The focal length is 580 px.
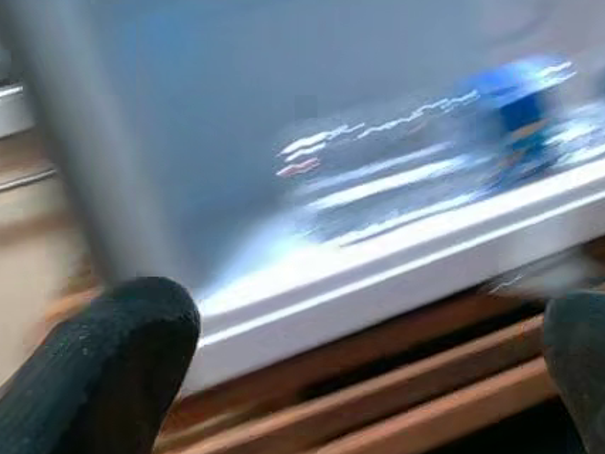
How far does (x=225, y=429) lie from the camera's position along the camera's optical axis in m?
0.259

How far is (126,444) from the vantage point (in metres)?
0.077

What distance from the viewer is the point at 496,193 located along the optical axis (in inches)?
11.57

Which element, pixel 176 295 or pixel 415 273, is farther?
pixel 415 273

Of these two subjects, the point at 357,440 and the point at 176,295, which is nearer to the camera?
the point at 176,295

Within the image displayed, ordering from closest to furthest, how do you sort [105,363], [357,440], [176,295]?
[105,363]
[176,295]
[357,440]

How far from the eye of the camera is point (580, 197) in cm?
27.9

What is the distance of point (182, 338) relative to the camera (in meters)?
0.094

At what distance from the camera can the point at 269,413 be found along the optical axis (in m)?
0.263

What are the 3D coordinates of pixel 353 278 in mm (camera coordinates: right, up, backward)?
(24, -24, -268)

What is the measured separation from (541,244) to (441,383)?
8.4 cm

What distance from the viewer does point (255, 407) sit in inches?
10.39

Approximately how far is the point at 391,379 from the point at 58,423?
22.0 centimetres

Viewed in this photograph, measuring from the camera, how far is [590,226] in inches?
11.00

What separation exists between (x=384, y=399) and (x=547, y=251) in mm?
108

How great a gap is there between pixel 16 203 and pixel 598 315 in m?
0.710

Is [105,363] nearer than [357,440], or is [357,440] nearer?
[105,363]

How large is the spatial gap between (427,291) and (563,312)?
17.8 centimetres

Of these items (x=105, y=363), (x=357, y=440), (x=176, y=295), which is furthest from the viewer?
(x=357, y=440)

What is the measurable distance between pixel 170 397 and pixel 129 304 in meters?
0.021

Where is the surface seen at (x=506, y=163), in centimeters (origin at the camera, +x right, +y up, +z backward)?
(11.5, 3.5, -32.4)

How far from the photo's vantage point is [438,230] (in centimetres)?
27.6

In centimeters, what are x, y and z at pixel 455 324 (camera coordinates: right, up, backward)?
(7.5, -4.7, -27.7)
